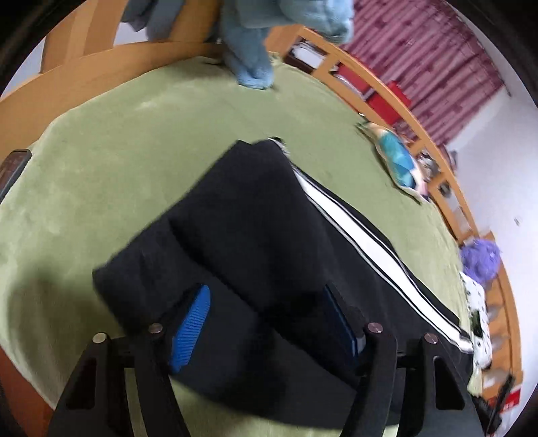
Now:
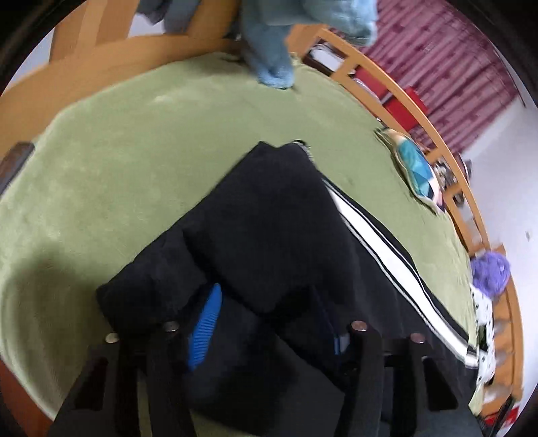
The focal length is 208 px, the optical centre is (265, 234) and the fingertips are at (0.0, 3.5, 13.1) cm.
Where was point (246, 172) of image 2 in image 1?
[225, 169]
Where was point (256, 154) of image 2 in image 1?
[233, 151]
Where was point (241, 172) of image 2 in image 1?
[220, 169]
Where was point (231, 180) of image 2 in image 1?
[212, 176]
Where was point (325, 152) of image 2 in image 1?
[307, 150]
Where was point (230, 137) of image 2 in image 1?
[212, 138]
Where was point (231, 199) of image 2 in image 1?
[212, 193]
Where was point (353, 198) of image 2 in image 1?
[333, 190]
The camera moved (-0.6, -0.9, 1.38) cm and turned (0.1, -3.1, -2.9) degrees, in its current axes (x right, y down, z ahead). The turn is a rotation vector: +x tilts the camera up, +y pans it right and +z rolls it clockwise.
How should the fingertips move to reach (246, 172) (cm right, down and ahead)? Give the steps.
Same point in image 1: (225, 169)
Lens distortion: small
With the camera's turn undone = (225, 169) rotated by (-0.1, 3.1, 2.9) degrees = (240, 168)
Disparity in x = 240 − 246 = -6 px, too small to triangulate
Depth ≈ 17.1 cm
Right of the camera ≈ -1.6 cm
Down from the camera ≈ -5.3 cm
From the fingertips = (right, down, depth) − fingertips = (-1.6, -5.3, 17.1) − (0.0, 3.5, 13.1) = (-1.6, -8.8, 4.0) cm
Between the fingers? no
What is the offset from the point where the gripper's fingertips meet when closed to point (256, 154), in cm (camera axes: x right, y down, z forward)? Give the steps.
Same point in image 1: (233, 151)
Lens distortion: small
With the camera's turn undone = (233, 151) rotated by (-0.1, 3.1, 2.9) degrees = (249, 151)
Disparity in x = 249 − 256 = -7 px, too small to triangulate
Depth ≈ 19.0 cm
Right of the camera ≈ -0.9 cm
Down from the camera ≈ -7.8 cm
From the fingertips = (right, down, depth) − fingertips = (-0.9, -7.8, 19.0) − (0.0, 3.5, 13.1) = (-0.9, -11.3, 5.9) cm
Between the fingers? no
